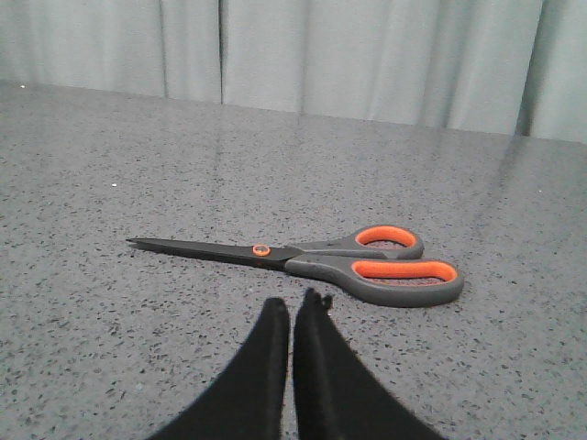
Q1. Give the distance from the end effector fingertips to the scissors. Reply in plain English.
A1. I estimate 16.8 cm.

